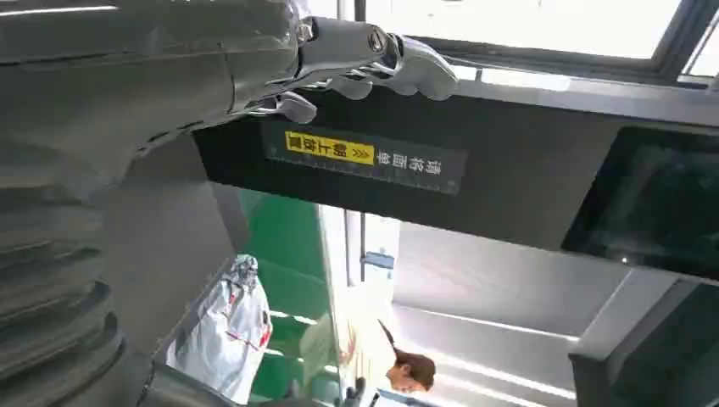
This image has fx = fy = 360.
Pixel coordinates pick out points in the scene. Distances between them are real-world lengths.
How far do you reckon pixel (616, 209) is from pixel (537, 148)? No need to be exact. 9 cm.
Judging from the image, how far is pixel (572, 142) from pixel (152, 185)? No need to be exact. 37 cm.
Who is nearer to the camera, pixel (572, 142) or pixel (133, 287)? Pixel (572, 142).
What distance separates pixel (152, 185) from the camera? No need to be exact. 35 cm.
Depth reading at pixel (616, 209)? No need to be exact. 30 cm.
